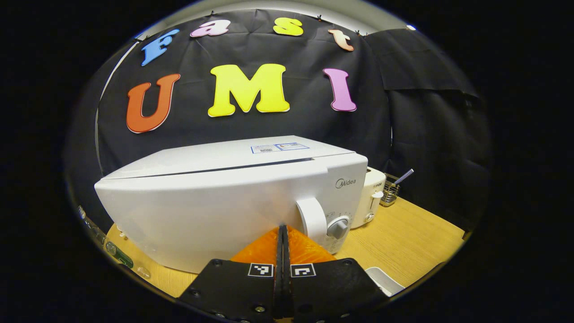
Which is closest to the camera between the cream toaster at (373, 197) and the white boxy microwave oven at (233, 197)? -> the white boxy microwave oven
Report the depth value at the grey round knob at (338, 228). -> 16.6 centimetres
Checking: how far is the white curved handle at (310, 220) from my camera right now? -> 11.7 centimetres
What is the true 3D distance from the cream toaster at (373, 197) to the white curved handle at (310, 220)? -> 21.9 centimetres
Is the separation between the point at (337, 261) and the camera under 4 centimetres? (yes/no) -> no
Please determine whether the point at (221, 89) is closer to the camera than the point at (206, 181). (yes/no) -> no
